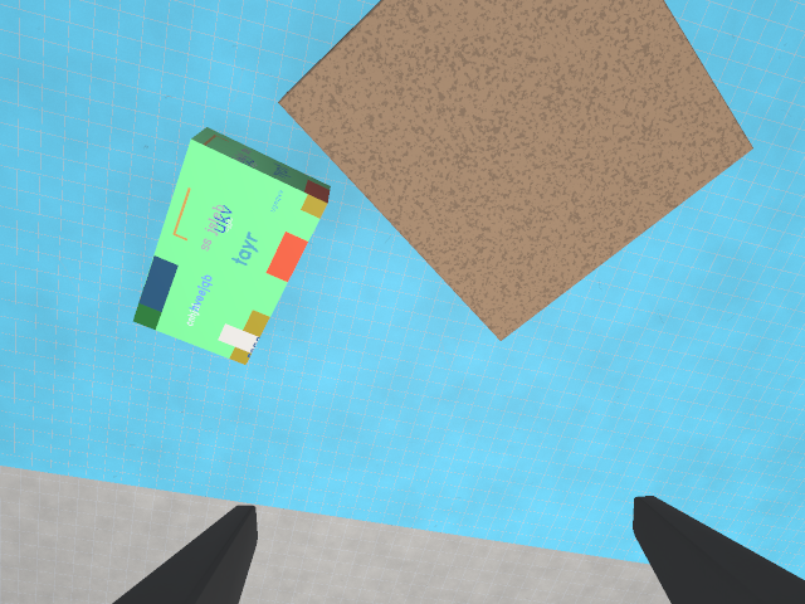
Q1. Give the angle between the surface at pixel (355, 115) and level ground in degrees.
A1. 0

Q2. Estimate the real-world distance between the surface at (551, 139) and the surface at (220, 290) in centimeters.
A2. 23.8

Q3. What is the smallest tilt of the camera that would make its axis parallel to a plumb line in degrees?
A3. 25

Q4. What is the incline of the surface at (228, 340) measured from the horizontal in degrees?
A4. 15

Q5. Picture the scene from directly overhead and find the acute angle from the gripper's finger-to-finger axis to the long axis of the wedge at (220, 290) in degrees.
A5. 62

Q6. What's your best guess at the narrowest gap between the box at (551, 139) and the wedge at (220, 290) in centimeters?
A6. 2.1

